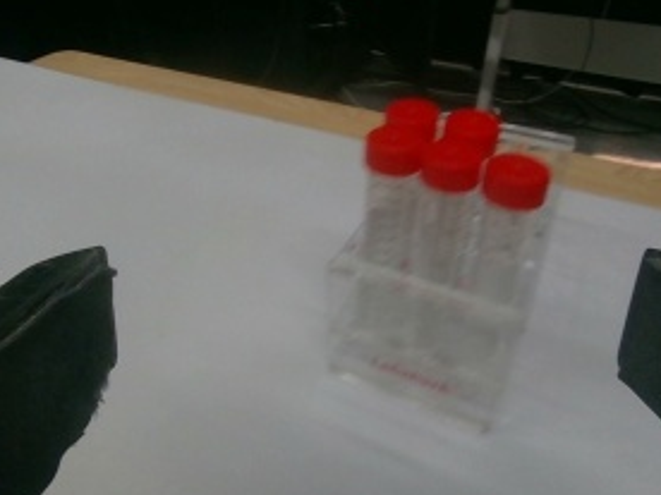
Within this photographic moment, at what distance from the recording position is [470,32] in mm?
2049

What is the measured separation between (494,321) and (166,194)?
26.8 cm

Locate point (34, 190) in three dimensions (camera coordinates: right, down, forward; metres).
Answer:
(-0.225, -0.044, 0.386)

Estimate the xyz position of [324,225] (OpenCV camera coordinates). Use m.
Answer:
(-0.004, -0.015, 0.353)

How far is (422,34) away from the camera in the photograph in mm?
1636

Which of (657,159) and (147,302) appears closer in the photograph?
(147,302)

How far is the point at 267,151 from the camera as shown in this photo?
430 millimetres

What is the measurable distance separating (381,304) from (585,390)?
0.116m

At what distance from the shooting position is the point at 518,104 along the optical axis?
189.3cm

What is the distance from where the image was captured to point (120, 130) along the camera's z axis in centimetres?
46.1

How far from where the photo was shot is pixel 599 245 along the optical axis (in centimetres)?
33.9

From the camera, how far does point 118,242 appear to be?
0.339 m

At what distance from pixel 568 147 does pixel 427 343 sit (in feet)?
0.497

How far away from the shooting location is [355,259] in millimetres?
218

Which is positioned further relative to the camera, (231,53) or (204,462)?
(231,53)

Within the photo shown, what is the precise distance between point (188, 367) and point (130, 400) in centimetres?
3.1

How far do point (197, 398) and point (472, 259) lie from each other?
5.66 inches

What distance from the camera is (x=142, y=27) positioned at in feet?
5.110

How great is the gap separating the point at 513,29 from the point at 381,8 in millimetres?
587

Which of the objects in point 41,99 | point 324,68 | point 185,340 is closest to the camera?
point 185,340

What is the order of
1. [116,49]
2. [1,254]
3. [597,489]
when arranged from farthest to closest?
[116,49]
[1,254]
[597,489]

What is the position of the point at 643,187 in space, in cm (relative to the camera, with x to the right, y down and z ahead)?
(25.0, -4.8, 42.4)

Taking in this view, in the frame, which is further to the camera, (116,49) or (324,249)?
(116,49)
